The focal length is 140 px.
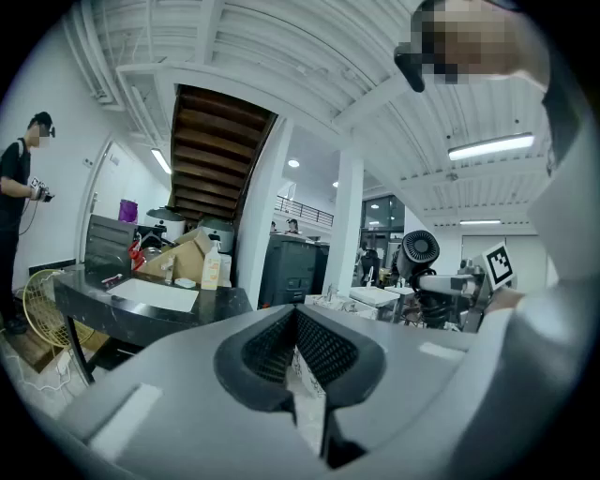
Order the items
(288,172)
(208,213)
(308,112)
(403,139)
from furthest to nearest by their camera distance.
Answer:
(288,172) → (208,213) → (403,139) → (308,112)

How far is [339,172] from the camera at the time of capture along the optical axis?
1776mm

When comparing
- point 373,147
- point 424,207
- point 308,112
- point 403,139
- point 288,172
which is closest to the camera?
point 308,112

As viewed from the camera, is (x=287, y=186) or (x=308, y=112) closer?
(x=308, y=112)

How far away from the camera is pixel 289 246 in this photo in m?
1.458

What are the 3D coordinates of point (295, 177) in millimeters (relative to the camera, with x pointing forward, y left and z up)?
(5492, 105, 2486)

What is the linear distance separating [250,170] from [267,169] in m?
0.635

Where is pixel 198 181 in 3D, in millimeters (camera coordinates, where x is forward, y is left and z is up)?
(2053, 1732, 991)

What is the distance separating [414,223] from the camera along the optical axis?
4.734 meters

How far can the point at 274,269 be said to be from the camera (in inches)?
57.73

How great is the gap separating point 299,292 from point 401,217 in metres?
5.781

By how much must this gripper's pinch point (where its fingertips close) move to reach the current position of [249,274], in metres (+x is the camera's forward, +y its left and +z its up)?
(1.189, 0.475, -0.292)

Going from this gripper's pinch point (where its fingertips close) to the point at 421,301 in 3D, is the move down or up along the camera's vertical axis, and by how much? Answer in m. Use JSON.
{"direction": "down", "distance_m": 0.065}

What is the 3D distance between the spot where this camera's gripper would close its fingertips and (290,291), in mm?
1420

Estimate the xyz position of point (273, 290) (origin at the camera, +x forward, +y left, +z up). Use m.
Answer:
(1.391, 0.258, -0.533)

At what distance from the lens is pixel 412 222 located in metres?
4.805

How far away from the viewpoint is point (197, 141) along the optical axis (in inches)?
57.62

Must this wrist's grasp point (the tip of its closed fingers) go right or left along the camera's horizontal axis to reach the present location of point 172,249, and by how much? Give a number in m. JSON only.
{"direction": "left", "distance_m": 0.815}

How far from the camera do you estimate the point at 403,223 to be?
5008 mm

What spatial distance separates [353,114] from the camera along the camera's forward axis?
1256mm

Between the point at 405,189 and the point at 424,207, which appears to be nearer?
the point at 405,189

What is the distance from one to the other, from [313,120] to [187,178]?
219.5 cm

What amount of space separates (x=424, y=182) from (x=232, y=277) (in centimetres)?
397.0

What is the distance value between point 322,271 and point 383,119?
2185 mm

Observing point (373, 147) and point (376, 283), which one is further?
point (376, 283)

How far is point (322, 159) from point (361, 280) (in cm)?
403.9

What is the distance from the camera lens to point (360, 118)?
1.280 metres
